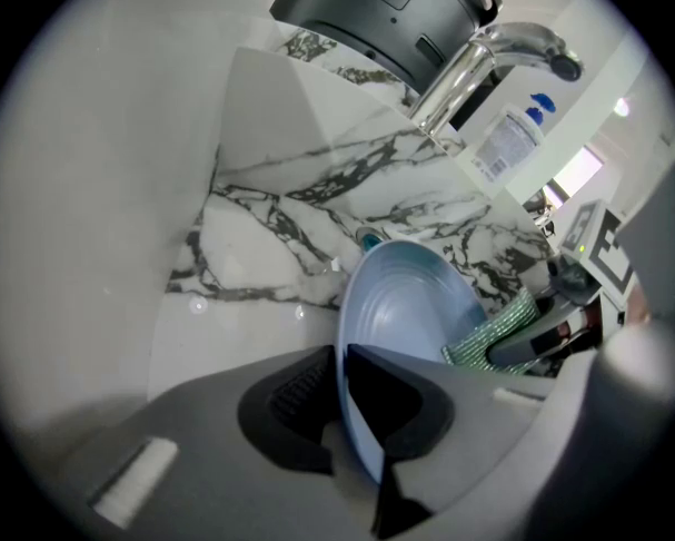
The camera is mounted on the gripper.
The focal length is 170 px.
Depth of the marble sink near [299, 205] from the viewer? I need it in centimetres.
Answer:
18.1 centimetres.
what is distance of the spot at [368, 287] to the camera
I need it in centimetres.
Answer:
13.2 centimetres.
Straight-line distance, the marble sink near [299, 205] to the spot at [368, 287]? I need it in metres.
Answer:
0.122 metres.
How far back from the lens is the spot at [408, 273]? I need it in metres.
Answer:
0.175 metres.
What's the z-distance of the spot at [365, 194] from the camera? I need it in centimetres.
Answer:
18.9 centimetres.
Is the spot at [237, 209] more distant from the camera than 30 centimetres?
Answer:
No.
